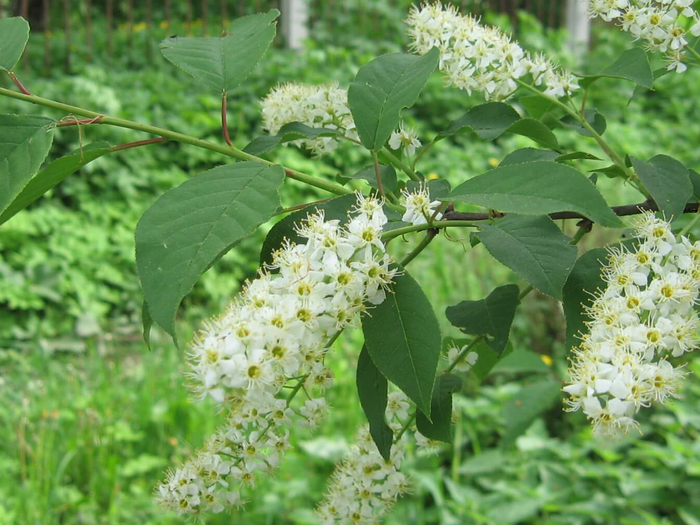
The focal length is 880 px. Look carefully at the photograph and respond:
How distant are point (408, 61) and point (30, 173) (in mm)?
325

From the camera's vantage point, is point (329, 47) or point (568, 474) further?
point (329, 47)

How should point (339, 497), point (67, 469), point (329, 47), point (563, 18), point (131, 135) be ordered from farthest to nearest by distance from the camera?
point (563, 18)
point (329, 47)
point (131, 135)
point (67, 469)
point (339, 497)

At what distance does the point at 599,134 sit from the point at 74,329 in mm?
2993

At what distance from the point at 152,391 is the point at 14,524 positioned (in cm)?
69

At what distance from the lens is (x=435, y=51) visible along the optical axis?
27.9 inches

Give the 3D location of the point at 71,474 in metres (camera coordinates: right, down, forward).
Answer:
(-0.73, 0.55, 2.34)

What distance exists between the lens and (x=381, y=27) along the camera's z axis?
6.34 m

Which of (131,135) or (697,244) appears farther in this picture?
(131,135)

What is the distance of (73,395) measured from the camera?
2.67 m

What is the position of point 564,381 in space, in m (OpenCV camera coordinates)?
(0.35, 0.19, 1.46)

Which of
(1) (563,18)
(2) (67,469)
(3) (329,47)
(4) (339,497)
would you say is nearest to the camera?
(4) (339,497)

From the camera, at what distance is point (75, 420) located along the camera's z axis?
97.6 inches

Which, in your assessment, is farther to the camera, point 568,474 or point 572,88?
point 568,474

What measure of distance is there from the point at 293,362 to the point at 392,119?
21 cm

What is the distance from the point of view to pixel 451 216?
71 cm

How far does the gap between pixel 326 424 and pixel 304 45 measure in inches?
143

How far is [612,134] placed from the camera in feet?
18.3

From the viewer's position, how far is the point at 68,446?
7.63ft

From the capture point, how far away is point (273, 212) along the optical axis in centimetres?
57

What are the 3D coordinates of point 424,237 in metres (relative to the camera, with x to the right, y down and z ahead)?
(0.06, -0.02, 0.69)

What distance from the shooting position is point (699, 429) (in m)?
2.28

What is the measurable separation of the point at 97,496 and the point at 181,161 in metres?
2.51
